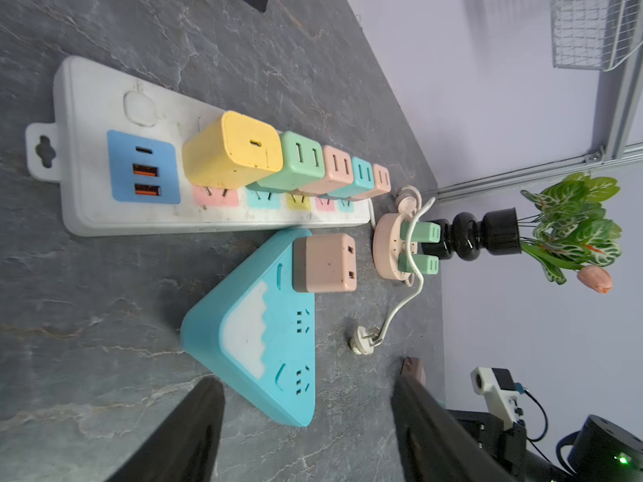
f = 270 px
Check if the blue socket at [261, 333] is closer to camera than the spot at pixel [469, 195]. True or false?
True

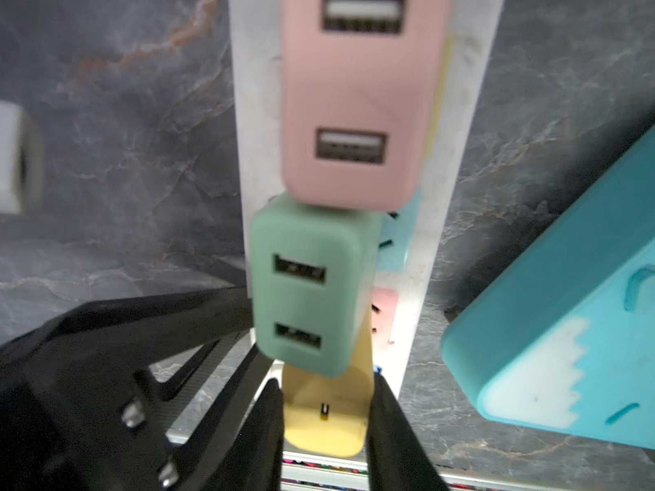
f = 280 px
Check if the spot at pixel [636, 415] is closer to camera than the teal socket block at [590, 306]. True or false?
False

